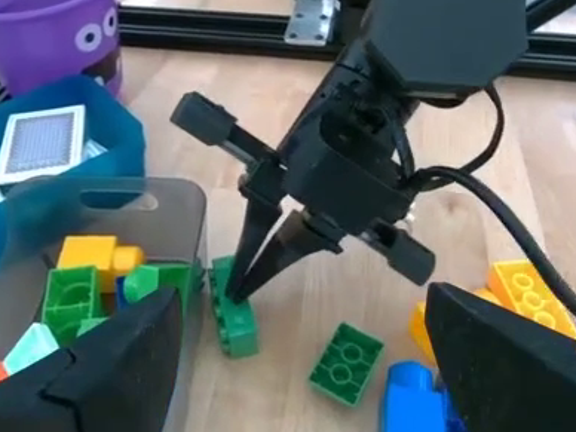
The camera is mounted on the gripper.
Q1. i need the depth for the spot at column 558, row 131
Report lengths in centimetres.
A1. about 49.8 cm

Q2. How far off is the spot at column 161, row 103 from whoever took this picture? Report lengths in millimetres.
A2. about 525 mm

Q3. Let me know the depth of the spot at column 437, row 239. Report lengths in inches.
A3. about 15.7 in

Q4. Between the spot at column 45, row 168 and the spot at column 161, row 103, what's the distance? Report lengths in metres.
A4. about 0.189 m

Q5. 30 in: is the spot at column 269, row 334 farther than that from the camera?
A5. no

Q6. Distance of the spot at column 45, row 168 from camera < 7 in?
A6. no

